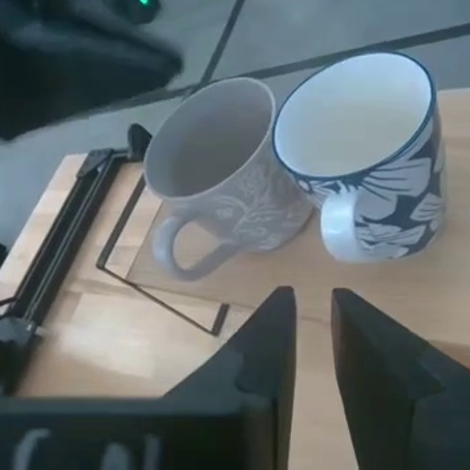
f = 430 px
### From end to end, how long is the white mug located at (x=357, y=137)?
4.6 inches

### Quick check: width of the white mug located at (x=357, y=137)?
2.9 inches

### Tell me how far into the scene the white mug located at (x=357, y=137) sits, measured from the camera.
8.8 inches

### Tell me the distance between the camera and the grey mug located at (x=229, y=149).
13.5 inches

